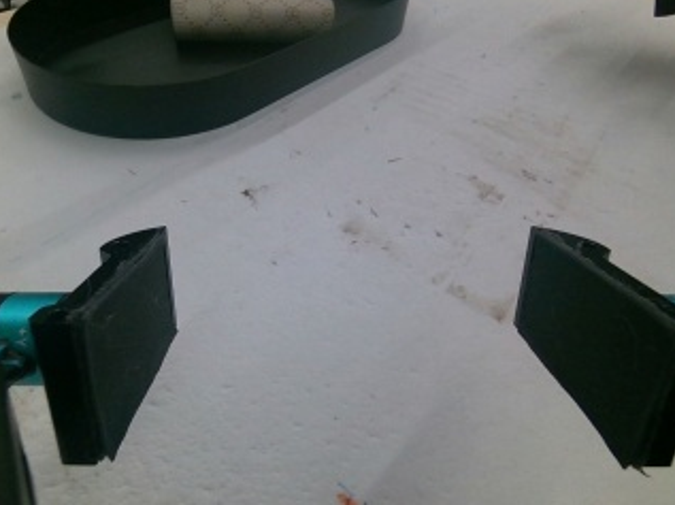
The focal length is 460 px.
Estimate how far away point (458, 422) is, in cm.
14.8
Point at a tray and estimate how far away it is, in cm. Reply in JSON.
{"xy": [209, 92], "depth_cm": 23.5}
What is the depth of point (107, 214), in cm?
20.1
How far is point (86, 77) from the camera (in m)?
0.278
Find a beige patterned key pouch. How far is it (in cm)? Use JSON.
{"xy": [216, 18], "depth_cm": 29.9}
